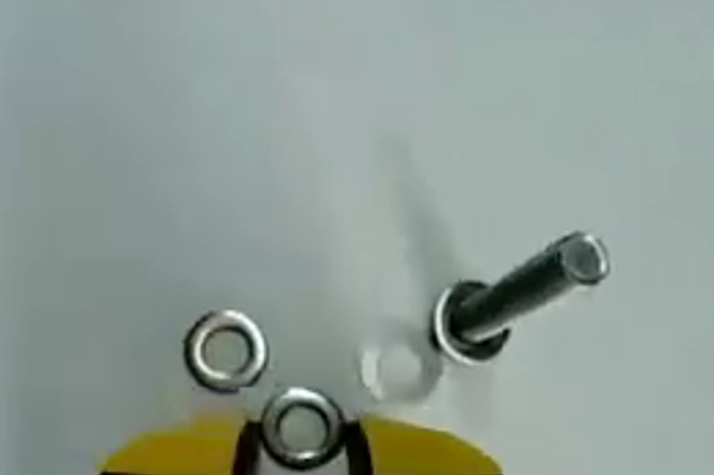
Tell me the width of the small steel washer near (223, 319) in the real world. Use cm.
Approximately 1.9 centimeters.
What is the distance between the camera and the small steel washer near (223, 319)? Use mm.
Approximately 130 millimeters.
